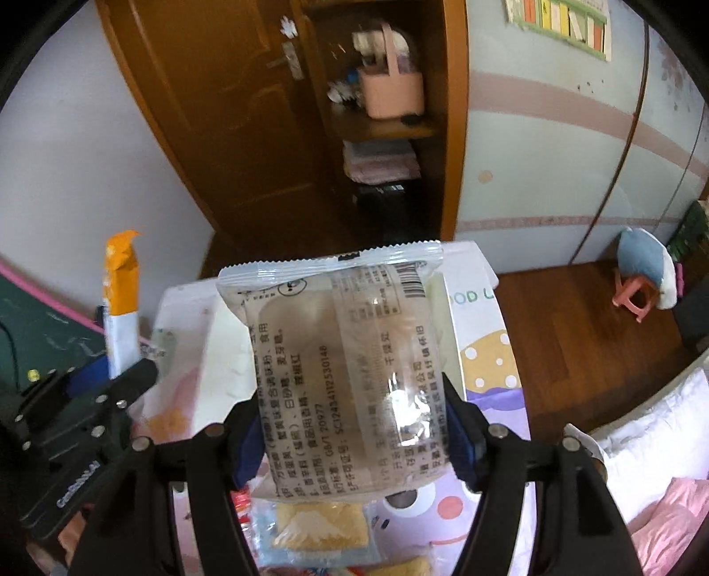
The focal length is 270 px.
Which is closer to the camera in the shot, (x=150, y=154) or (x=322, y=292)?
(x=322, y=292)

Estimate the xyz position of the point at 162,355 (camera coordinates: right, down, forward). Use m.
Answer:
(-0.378, 0.097, 0.428)

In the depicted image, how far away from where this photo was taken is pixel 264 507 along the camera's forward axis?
9.88 inches

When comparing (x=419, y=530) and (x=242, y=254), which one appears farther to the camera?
(x=242, y=254)

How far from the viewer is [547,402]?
840 mm

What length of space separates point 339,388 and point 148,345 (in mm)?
553

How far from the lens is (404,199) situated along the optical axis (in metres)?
1.038

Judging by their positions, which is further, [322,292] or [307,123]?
[307,123]

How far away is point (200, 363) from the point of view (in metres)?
0.405

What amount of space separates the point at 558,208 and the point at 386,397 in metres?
1.117

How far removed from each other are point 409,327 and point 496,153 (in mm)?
787

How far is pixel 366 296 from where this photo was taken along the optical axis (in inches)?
4.45

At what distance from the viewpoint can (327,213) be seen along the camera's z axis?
5.013 ft

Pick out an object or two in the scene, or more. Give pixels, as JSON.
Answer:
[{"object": "clear-wrapped pastry packet", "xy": [350, 367]}]

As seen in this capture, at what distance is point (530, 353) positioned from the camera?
0.960 meters

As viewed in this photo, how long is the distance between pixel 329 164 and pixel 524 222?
998 millimetres

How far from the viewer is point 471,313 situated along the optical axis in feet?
1.234

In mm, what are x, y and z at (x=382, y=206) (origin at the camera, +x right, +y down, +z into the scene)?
(113, -408, 1067)
